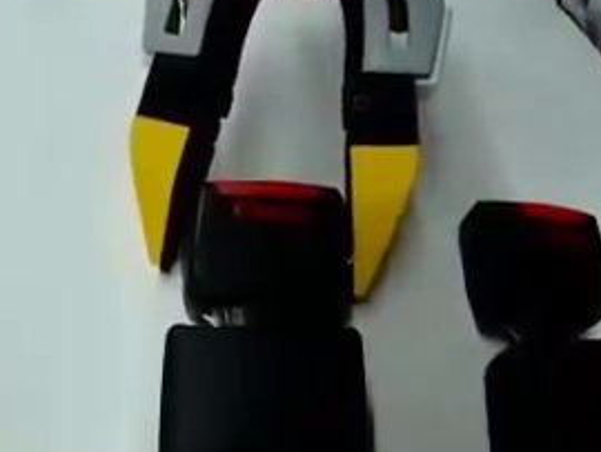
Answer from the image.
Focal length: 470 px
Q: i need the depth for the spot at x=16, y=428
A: 4.6 in
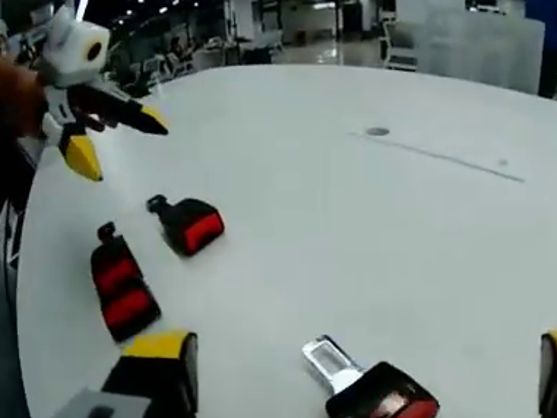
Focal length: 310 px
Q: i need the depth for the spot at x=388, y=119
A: 21.6 in
